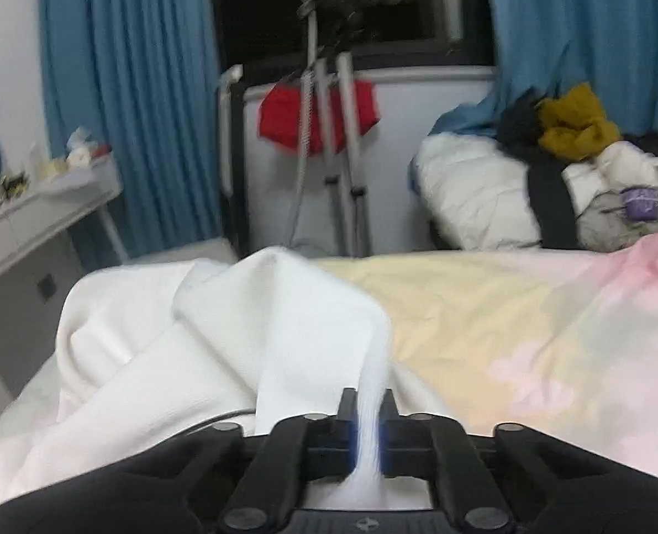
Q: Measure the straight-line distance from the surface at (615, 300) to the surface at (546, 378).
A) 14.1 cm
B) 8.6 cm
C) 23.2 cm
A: A) 14.1 cm
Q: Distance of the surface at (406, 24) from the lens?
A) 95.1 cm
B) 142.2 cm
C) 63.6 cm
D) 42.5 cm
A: B) 142.2 cm
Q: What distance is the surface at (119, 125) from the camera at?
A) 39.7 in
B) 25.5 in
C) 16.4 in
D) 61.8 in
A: D) 61.8 in
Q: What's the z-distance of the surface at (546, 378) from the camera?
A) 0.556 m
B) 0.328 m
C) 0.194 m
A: B) 0.328 m
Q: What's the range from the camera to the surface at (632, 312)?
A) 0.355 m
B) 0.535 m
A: A) 0.355 m
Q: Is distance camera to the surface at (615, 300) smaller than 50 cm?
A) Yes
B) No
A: A) Yes
